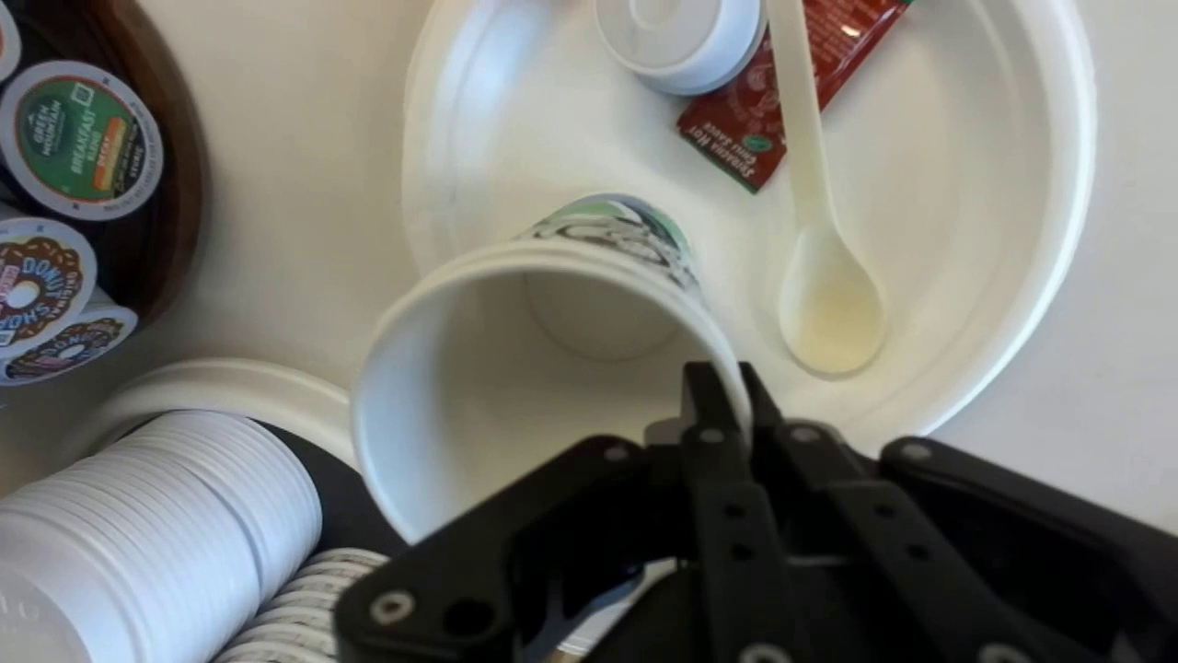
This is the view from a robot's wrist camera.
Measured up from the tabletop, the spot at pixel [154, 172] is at 3.4 centimetres.
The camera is 24.9 centimetres above the tabletop.
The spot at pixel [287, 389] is 2.1 centimetres above the tabletop.
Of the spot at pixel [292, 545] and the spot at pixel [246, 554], the spot at pixel [246, 554] is higher.
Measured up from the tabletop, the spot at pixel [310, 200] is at 0.0 centimetres.
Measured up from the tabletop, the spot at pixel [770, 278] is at 0.0 centimetres.
